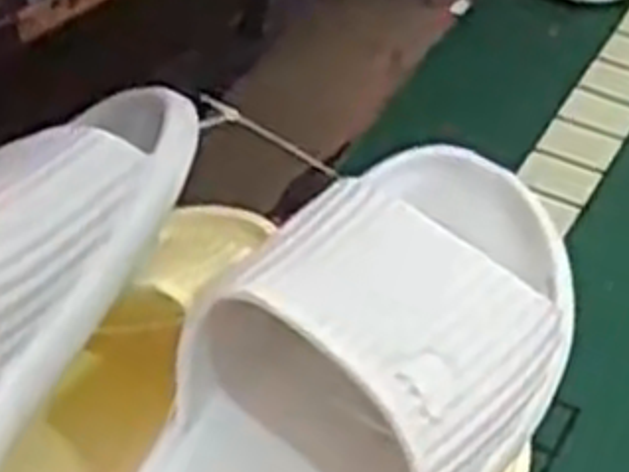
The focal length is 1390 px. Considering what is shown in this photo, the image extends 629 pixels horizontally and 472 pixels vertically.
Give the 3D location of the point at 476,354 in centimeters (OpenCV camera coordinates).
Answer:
(5.2, 3.8, 44.6)

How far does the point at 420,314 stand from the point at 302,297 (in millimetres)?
39

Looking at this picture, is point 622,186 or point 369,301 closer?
point 369,301

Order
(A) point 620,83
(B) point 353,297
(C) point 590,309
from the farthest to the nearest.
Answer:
(A) point 620,83 > (C) point 590,309 > (B) point 353,297

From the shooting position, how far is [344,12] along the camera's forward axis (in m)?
0.820

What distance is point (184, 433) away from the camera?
458 millimetres

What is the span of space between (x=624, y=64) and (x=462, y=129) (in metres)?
0.116

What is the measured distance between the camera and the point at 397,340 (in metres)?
0.435

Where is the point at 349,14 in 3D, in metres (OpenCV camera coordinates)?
(0.021, -0.128, 0.819)

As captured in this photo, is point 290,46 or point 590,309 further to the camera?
point 290,46

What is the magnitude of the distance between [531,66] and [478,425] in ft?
1.302

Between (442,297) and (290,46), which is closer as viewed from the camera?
(442,297)

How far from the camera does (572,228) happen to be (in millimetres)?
683

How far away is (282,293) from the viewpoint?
0.438 meters

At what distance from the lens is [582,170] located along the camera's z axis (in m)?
0.716

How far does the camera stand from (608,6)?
84.3 centimetres

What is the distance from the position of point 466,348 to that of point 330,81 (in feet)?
1.134

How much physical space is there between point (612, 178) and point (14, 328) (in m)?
0.347

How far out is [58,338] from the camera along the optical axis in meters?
0.493

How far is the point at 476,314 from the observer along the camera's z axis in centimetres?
45.3

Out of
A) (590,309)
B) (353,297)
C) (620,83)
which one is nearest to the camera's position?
(353,297)

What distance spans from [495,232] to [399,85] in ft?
0.960

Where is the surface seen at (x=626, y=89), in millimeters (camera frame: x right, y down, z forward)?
(173, -81, 777)
